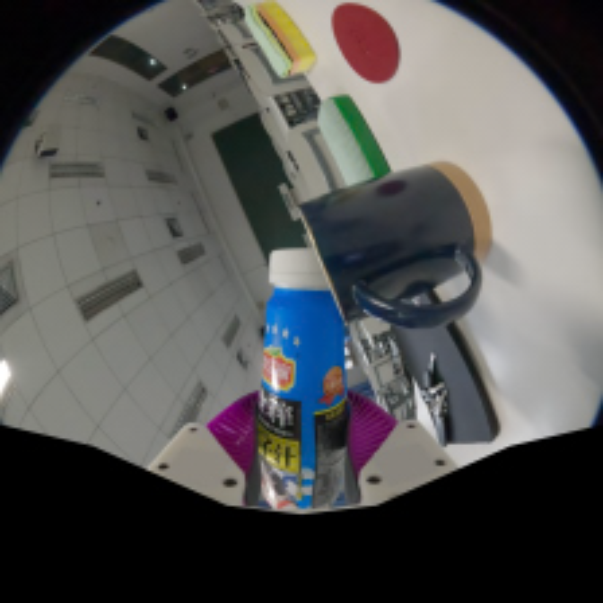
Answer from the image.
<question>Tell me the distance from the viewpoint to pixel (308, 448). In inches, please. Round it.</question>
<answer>I'd say 4 in.</answer>
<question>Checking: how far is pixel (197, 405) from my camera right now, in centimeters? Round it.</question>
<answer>It's about 296 cm away.</answer>
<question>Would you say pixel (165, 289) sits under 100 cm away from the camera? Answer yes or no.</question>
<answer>no</answer>
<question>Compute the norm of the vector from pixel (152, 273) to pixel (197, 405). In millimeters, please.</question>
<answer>My estimate is 2122 mm.</answer>
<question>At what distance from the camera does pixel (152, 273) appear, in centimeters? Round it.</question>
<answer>312 cm or so.</answer>
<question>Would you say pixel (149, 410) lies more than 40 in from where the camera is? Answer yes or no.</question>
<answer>yes</answer>
